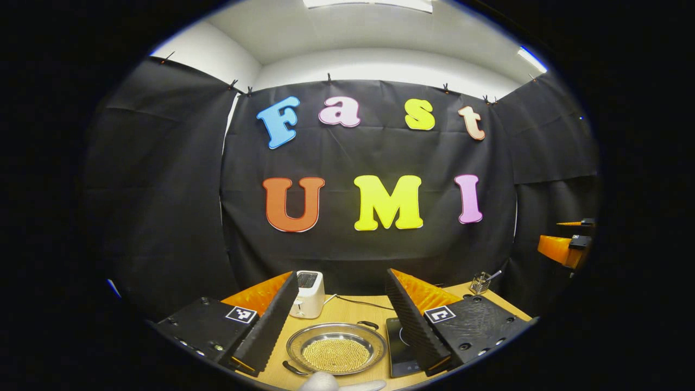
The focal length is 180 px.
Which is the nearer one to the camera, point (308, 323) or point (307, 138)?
point (308, 323)

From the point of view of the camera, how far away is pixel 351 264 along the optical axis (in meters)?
0.746

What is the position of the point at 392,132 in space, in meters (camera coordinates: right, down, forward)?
(0.222, -0.354, 0.755)

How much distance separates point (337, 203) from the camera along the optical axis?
75.3cm

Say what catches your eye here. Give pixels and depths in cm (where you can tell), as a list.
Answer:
- pot (336, 353)
- cord (358, 302)
- toaster (307, 294): 48.7 cm

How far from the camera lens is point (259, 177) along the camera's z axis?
766 millimetres

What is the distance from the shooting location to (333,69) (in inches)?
33.40

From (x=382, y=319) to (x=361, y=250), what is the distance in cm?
36.5

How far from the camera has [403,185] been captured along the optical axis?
2.458 ft

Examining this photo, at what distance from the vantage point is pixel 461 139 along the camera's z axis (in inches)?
29.11

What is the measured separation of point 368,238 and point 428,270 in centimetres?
38.2

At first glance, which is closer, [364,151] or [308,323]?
[308,323]

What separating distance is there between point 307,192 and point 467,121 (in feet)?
3.264

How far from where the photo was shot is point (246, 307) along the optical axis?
72 millimetres

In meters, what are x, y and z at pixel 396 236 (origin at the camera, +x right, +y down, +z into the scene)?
(0.228, 0.200, 0.746)

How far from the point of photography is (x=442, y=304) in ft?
0.240

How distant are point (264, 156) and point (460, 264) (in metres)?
1.217
